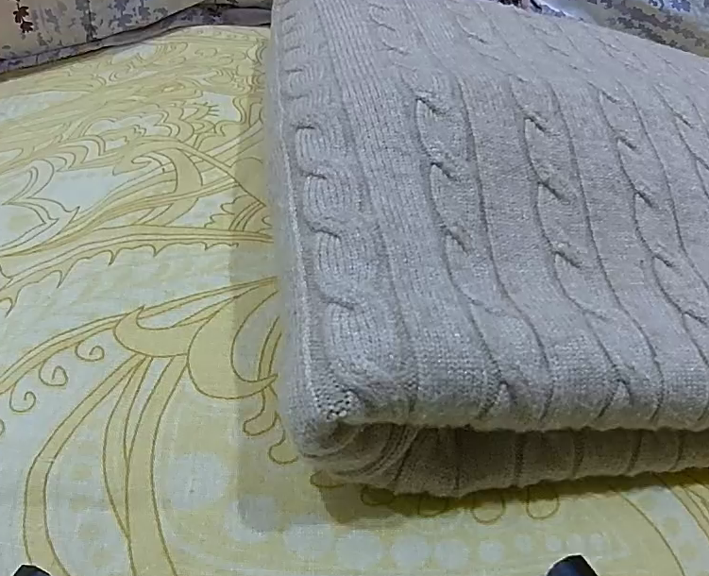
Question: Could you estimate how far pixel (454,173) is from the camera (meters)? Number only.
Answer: 0.129

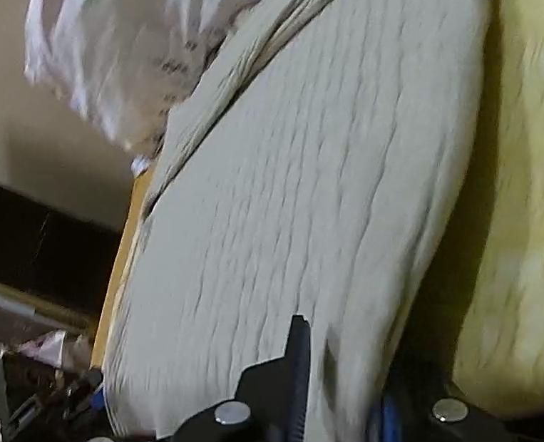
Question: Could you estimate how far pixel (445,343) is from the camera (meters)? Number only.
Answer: 0.111

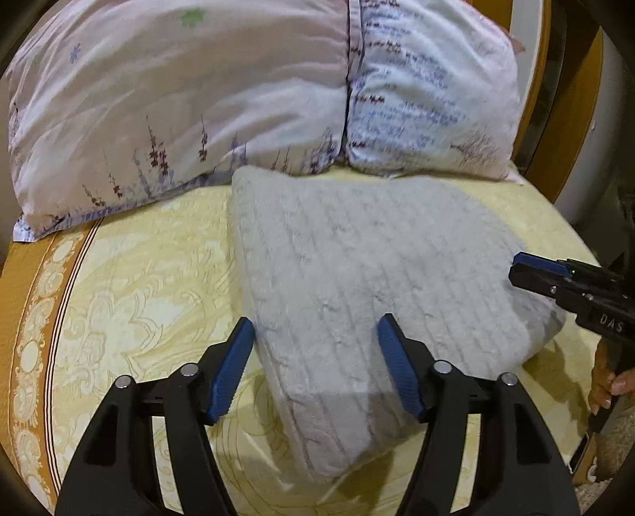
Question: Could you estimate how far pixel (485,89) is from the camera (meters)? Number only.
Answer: 0.247

